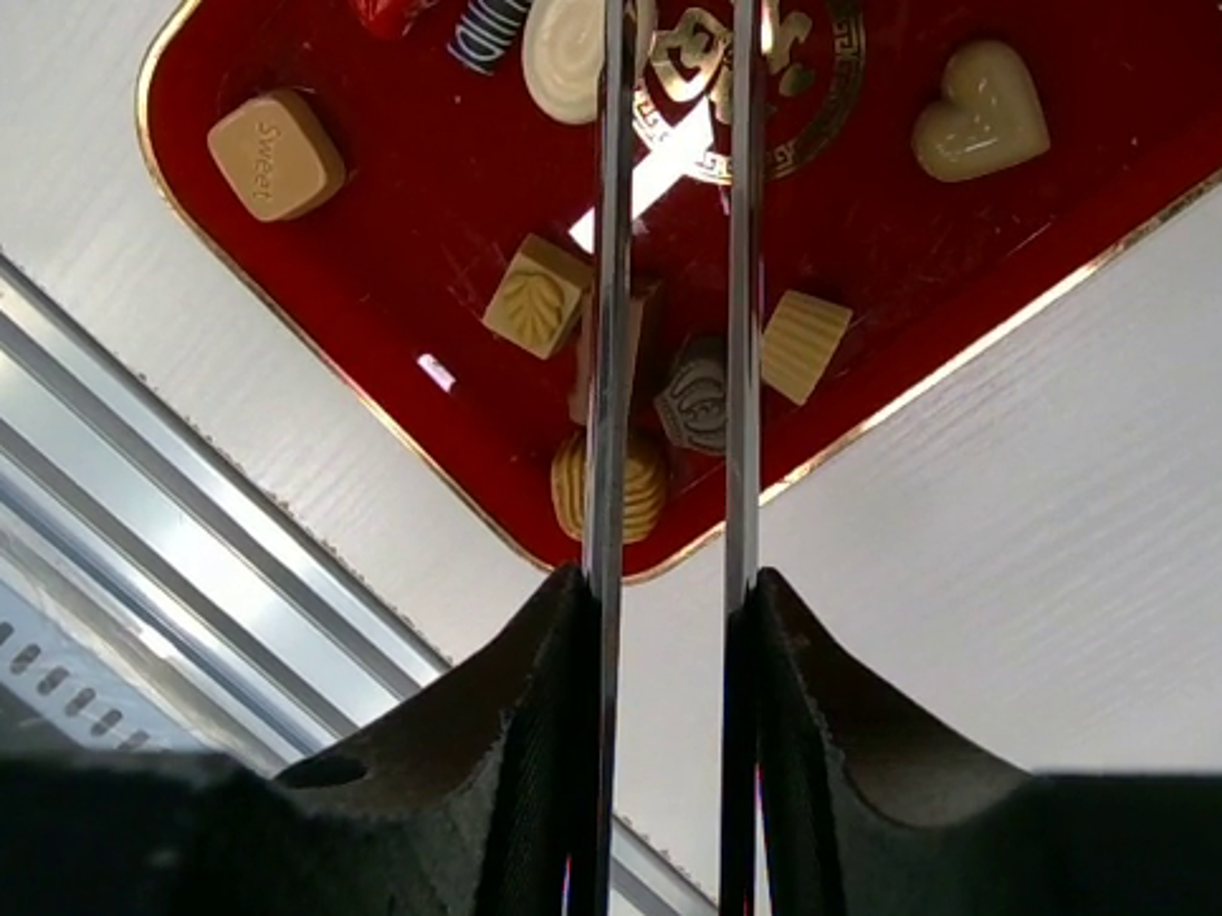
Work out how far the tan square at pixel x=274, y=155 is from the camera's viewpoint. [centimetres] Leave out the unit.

22.7

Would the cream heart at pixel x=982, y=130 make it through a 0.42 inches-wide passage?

No

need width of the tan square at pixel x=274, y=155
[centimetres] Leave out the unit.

2.5

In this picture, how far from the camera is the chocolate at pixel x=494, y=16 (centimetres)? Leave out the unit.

21.1

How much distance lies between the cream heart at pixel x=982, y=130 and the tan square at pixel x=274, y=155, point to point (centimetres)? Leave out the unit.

15.8

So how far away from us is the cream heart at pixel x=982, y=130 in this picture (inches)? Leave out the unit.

8.1

